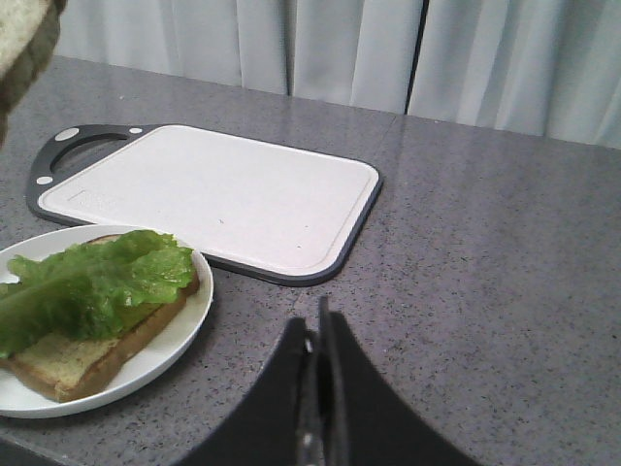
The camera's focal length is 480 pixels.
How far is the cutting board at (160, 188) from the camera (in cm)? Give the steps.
True size ≈ 35.8 cm
Edge pixels: (34, 162), (359, 230)
Apparent size = √((359 − 34)² + (230 − 162)²) = 332 px
Distance = focal length × true size / apparent size = 480 × 35.8 / 332 = 51.8 cm
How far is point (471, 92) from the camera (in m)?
0.705
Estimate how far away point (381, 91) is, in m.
0.745
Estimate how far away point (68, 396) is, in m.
0.276
